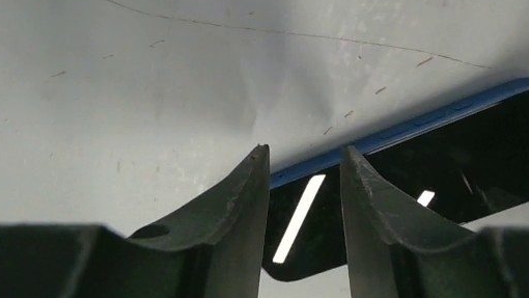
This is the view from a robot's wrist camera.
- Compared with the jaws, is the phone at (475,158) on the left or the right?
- Right
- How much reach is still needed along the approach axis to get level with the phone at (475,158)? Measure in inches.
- 0.3 inches
